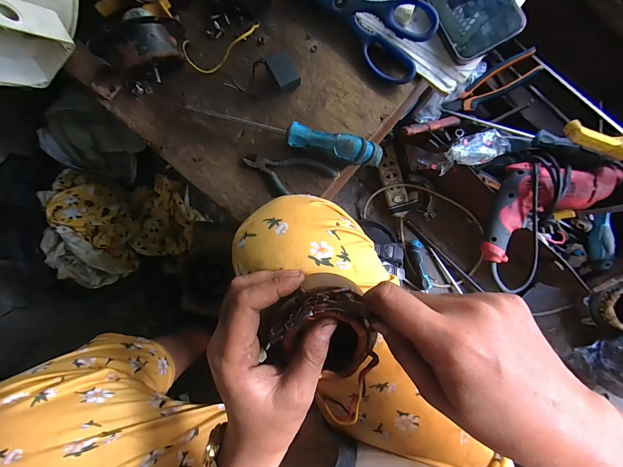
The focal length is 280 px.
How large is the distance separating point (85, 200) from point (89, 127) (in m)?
0.159

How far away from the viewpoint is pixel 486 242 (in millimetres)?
483

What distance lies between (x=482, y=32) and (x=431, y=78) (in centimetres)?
6.5

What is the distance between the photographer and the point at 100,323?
71.6 cm

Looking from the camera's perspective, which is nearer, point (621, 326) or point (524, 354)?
point (524, 354)

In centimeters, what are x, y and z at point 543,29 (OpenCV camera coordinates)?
(41.7, -36.6, 50.2)

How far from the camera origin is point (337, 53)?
1.130 feet

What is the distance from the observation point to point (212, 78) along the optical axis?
36.6cm

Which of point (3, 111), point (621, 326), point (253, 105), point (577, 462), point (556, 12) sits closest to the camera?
point (577, 462)

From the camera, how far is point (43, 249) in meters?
0.638

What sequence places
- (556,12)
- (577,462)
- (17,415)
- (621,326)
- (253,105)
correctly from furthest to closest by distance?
(621,326) → (556,12) → (253,105) → (17,415) → (577,462)

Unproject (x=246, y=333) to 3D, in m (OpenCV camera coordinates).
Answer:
(-0.040, 0.063, 0.175)

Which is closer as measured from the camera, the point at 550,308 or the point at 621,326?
the point at 621,326

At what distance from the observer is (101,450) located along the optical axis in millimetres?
252

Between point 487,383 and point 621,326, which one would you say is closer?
point 487,383

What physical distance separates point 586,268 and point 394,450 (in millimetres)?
518

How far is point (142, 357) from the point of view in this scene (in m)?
0.381

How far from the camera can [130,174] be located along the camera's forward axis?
2.256 feet

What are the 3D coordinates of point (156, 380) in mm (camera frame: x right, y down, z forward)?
(-217, 207, 391)

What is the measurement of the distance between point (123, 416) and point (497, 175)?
67.9 cm

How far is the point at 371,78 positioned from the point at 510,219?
34.1 cm

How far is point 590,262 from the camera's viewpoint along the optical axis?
0.515 meters

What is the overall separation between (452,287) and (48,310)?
3.333ft
